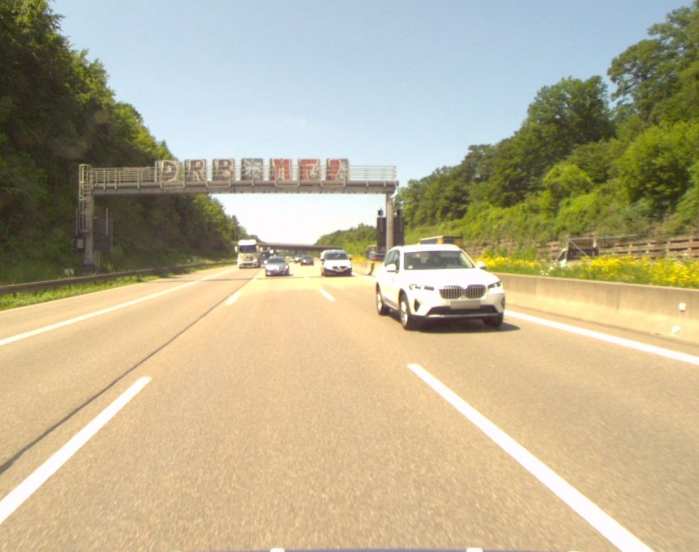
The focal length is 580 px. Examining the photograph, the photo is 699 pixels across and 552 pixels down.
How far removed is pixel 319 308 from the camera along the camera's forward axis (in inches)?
692

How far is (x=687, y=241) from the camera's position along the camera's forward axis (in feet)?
150

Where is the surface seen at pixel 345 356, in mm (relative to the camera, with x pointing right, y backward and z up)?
(-147, -9405, -1272)

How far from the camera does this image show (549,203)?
6828 centimetres

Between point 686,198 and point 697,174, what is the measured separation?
79.9 inches

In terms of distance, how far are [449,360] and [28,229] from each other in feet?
122

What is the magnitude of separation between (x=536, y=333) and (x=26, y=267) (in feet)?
89.4

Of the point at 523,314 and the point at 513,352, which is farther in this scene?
the point at 523,314

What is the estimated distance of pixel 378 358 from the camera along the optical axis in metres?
9.26

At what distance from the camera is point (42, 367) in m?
8.76

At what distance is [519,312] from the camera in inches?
601

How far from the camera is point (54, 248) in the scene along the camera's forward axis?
35.9 m

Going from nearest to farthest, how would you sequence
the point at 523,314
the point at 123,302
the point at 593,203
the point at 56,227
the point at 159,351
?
the point at 159,351 → the point at 523,314 → the point at 123,302 → the point at 56,227 → the point at 593,203

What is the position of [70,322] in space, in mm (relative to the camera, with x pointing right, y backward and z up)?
(-7718, -15122, -1269)

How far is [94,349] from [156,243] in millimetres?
64083

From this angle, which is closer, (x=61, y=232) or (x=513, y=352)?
(x=513, y=352)

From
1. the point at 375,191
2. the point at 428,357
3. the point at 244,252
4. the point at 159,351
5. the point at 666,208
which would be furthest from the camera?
the point at 244,252

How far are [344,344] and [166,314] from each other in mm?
8203

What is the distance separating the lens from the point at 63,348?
10557 millimetres

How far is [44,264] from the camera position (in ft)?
106

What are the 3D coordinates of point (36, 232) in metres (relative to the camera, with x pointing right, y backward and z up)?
(-21.05, -36.40, 2.86)

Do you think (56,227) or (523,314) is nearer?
(523,314)

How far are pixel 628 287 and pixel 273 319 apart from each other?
7.96 meters
